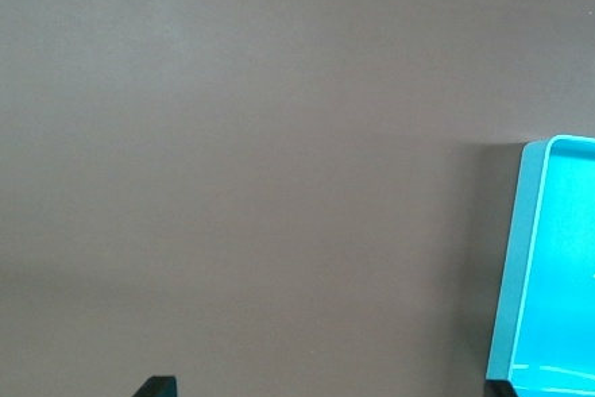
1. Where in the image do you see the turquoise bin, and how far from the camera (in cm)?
column 517, row 268, 56.3 cm
